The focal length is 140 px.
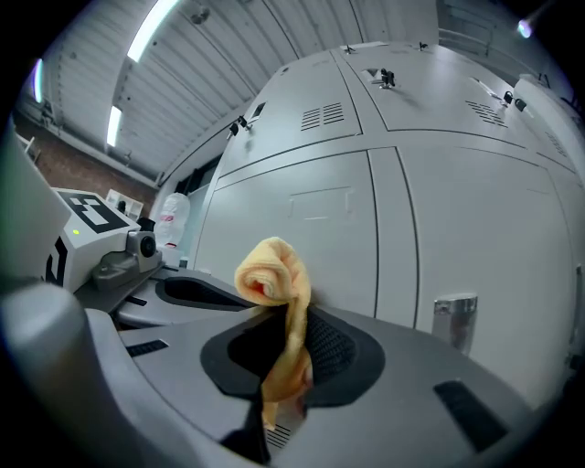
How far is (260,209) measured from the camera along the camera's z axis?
0.540 ft

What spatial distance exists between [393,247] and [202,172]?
3680mm

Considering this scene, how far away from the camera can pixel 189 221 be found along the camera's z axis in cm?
214.9

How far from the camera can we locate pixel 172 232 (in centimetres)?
105.6

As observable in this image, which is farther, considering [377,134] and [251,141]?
[251,141]

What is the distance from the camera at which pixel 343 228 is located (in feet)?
0.38

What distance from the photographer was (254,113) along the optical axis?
289mm

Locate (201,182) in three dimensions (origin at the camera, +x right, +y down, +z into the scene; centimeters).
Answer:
(-203.0, -114.1, 258.1)

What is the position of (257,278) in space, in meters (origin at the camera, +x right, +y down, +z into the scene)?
(-0.025, 0.029, 0.088)

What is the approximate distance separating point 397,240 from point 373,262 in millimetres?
26

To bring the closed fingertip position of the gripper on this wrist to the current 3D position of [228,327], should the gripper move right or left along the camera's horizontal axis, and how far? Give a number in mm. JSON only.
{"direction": "left", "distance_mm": 27}

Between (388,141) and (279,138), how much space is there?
159mm

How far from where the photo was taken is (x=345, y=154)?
0.14m

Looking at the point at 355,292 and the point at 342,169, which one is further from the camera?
the point at 342,169

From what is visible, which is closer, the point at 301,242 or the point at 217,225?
the point at 301,242

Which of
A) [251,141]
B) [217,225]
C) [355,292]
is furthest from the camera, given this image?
[251,141]

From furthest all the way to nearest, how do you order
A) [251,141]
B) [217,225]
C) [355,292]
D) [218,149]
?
[218,149] → [251,141] → [217,225] → [355,292]

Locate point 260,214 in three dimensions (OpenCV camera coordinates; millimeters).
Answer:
(-42, -24, 163)

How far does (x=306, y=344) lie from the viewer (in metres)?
0.09

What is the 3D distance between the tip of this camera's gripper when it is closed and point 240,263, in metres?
0.08

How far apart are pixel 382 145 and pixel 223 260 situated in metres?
0.24

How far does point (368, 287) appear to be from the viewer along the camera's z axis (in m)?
0.10

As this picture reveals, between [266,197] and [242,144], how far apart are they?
0.583 feet

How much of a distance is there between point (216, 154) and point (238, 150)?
2802 millimetres

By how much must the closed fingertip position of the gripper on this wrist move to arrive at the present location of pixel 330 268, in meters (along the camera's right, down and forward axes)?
(0.037, -0.025, 0.005)

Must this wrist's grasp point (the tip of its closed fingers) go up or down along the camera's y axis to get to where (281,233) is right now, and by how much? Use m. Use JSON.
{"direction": "up", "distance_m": 0.054}

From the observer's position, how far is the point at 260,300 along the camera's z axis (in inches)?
3.60
